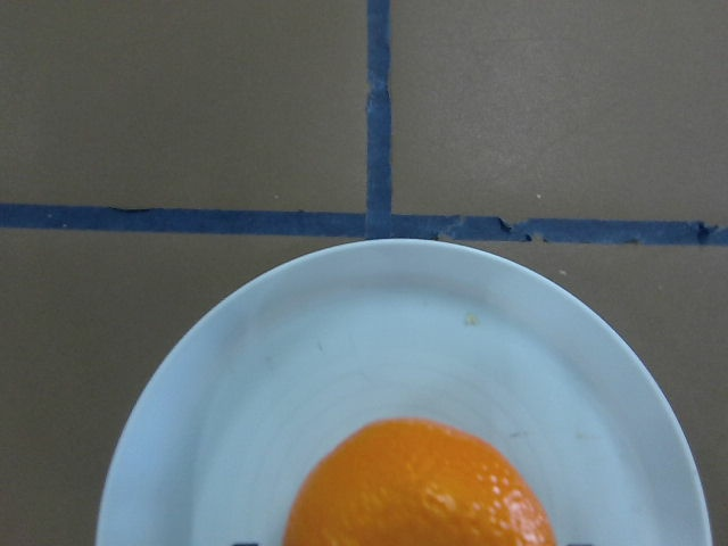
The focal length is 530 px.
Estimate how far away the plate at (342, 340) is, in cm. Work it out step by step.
True size ~ 17.1 cm
Opposite edges: (142, 393), (660, 393)
Apparent size = 660 - 142 = 518 px
Depth = focal length * true size / apparent size = 530 * 17.1 / 518 = 17.5 cm
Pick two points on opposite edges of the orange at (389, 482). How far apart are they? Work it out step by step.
True size ~ 7.4 cm
Opposite edges: (305, 482), (526, 482)
Apparent size = 526 - 305 = 221 px
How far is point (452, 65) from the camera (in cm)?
22.1
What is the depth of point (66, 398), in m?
0.19
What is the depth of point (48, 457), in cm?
18.3
